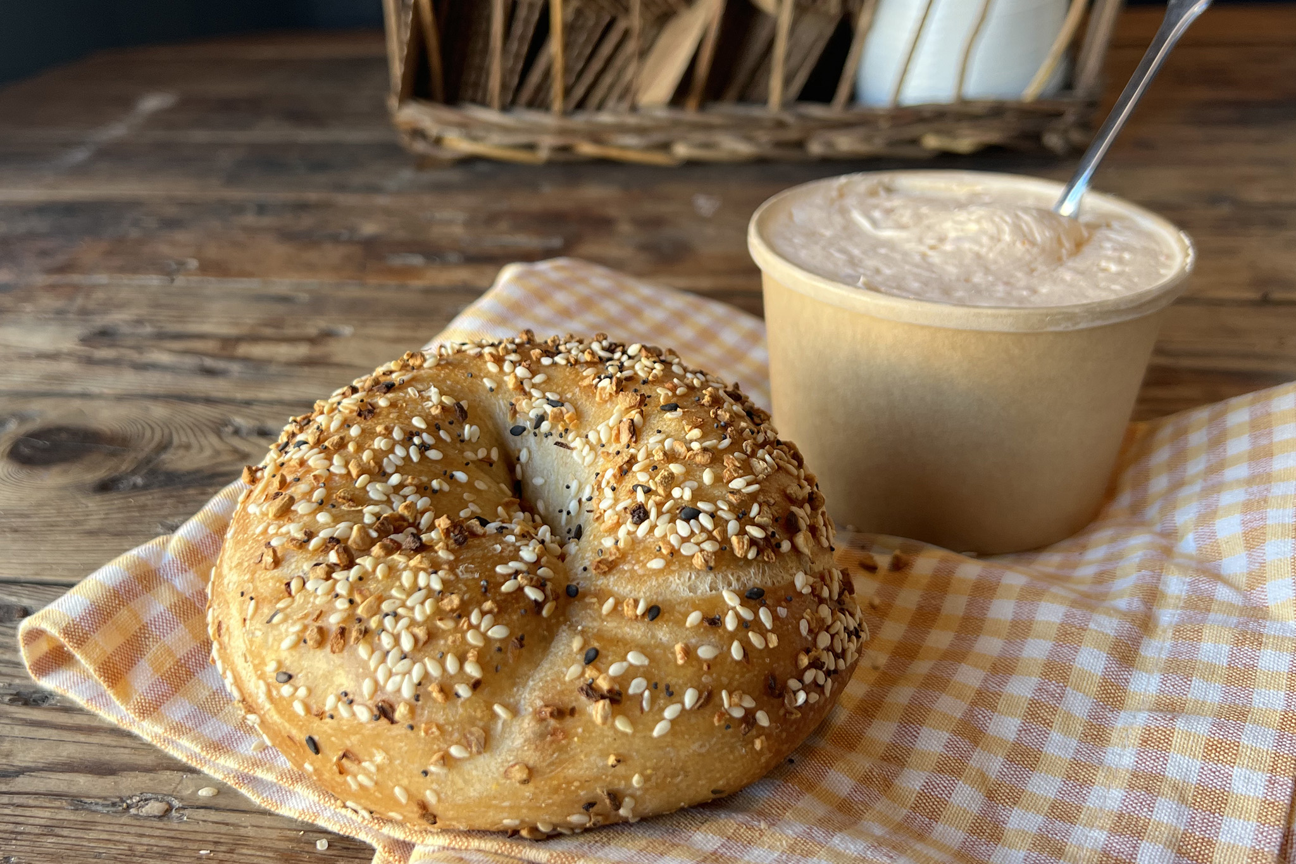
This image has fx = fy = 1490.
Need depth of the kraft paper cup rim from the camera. 31.3 cm
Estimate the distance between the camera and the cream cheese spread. 33.7 cm
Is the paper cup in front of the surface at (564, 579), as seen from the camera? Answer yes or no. no
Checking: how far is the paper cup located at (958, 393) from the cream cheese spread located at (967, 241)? 3.6 cm
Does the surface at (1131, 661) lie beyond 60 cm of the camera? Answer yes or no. no
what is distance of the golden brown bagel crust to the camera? 27.0 cm
